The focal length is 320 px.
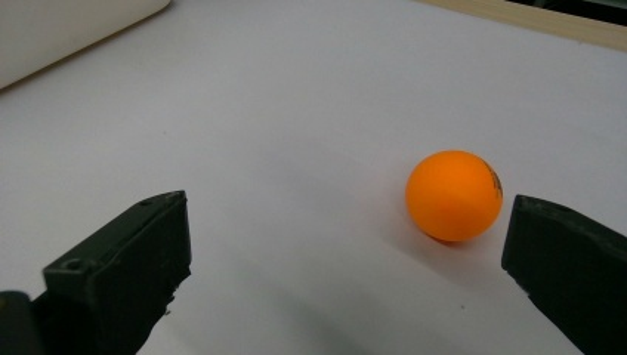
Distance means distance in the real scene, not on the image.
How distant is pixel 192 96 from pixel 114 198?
87 millimetres

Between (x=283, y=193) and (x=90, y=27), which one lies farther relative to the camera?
(x=90, y=27)

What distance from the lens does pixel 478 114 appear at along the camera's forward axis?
0.646 ft

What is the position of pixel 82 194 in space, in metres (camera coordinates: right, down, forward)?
(-0.128, 0.010, 0.177)

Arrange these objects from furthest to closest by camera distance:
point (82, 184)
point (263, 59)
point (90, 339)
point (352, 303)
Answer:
point (263, 59) → point (82, 184) → point (352, 303) → point (90, 339)

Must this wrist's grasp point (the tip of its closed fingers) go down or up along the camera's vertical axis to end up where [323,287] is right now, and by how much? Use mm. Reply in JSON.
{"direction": "down", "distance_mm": 42}

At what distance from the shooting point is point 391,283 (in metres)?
0.14

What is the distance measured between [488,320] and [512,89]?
153 mm

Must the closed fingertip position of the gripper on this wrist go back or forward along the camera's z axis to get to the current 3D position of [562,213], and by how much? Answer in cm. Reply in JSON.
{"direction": "back", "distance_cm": 3.8}

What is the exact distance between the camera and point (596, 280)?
0.07m

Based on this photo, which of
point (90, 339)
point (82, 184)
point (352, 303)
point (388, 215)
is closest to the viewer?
point (90, 339)

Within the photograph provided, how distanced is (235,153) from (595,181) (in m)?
0.19

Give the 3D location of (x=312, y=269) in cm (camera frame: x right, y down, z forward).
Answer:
(0.0, 4.2, 14.5)

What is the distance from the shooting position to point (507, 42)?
24.1 centimetres

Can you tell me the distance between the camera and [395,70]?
22.9 cm

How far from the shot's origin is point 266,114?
0.685 ft

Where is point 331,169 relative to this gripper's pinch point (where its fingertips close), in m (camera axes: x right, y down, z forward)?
(0.002, -0.011, 0.066)

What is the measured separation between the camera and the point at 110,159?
0.19m

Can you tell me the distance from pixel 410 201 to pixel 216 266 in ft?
0.31

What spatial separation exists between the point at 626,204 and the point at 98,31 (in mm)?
364

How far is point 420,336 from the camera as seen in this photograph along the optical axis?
0.414 feet

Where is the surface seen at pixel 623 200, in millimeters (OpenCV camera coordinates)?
(152, 11, 157)

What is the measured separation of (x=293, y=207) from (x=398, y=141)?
0.243ft

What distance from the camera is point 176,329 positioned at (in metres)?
0.13

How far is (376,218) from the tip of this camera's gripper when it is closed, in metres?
0.05

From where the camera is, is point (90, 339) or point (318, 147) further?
point (318, 147)

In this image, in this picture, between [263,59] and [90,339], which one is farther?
[263,59]
